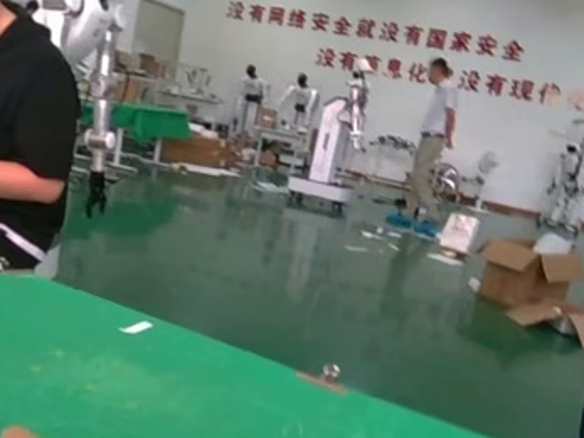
The depth of the spot at pixel (x=361, y=307) is 3.44 m.
The image puts the spot at pixel (x=260, y=312) at a depth of 3.07 m.
The distance from the camera to the spot at pixel (x=559, y=337) is 3.60 m.
Between the spot at pixel (x=93, y=189) and the spot at pixel (x=352, y=256), the nearer to the camera turns out to be the spot at pixel (x=93, y=189).
